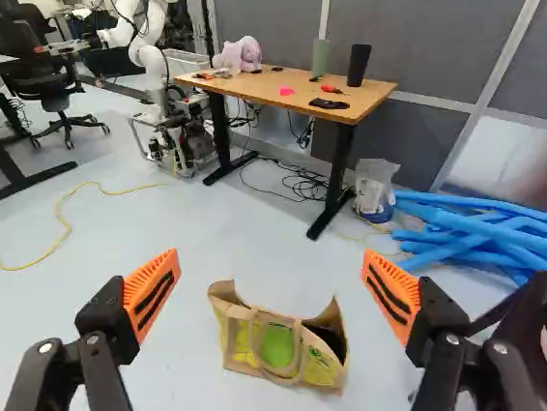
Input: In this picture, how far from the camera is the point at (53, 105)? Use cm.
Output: 197.9 cm
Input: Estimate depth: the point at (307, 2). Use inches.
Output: 47.6 in
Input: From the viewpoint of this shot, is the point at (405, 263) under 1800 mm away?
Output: yes
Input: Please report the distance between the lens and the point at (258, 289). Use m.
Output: 1.075 m
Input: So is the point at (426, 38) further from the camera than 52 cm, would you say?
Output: yes
